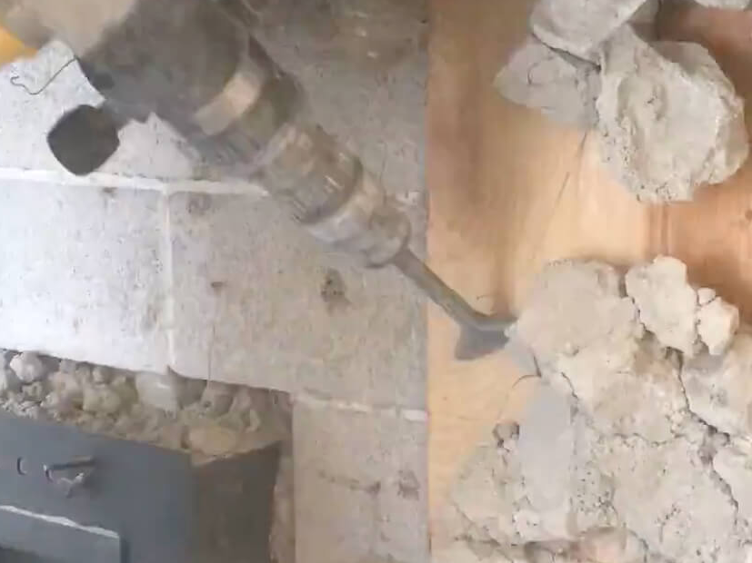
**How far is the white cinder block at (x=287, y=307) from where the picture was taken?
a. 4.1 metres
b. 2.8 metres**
b

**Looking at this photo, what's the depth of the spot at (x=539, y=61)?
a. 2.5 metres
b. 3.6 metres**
a

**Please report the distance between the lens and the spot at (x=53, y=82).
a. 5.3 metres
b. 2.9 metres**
b

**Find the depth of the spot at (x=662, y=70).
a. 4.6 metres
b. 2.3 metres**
b

